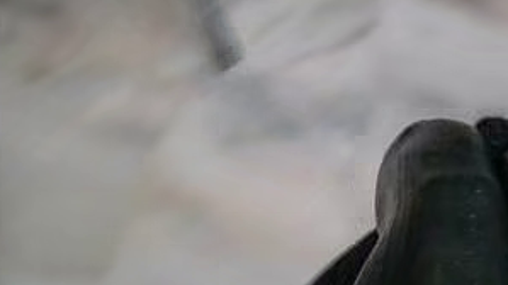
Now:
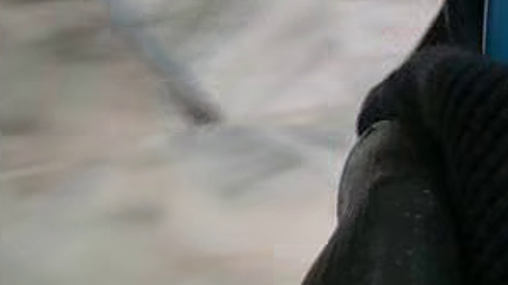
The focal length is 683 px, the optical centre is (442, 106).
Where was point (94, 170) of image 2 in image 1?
[101, 76]
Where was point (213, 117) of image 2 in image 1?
[234, 62]
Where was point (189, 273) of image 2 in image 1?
[163, 208]
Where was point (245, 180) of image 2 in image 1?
[246, 134]
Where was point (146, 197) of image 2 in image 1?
[145, 119]
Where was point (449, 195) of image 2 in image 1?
on the gripper
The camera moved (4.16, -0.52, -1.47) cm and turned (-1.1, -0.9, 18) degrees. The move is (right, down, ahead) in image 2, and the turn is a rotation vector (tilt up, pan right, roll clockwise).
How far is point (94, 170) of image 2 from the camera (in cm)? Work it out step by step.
In image 1: (101, 76)
Lens distortion: small
With the camera's turn undone = (101, 76) rotated by (1.1, 0.9, -18) degrees = (120, 168)
Parallax in x = 120 − 94 = 26 px
Pixels from centre = 120 − 442 = -322 px
Depth = (focal length × move right − pixels from centre × move ahead) ÷ parallax = (683 × 4.16 − (-322) × (-1.47)) ÷ 26 = (2841.28 − 473.34) ÷ 26 = 2367.94 ÷ 26 = 91.1 cm
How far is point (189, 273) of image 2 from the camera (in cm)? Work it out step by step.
In image 1: (163, 208)
Lens distortion: small
With the camera's turn undone = (163, 208) rotated by (1.1, 0.9, -18) degrees = (219, 273)
Parallax in x = 219 − 189 = 30 px
Pixels from centre = 219 − 442 = -223 px
Depth = (focal length × move right − pixels from centre × move ahead) ÷ parallax = (683 × 4.16 − (-223) × (-1.47)) ÷ 30 = (2841.28 − 327.81) ÷ 30 = 2513.47 ÷ 30 = 83.8 cm
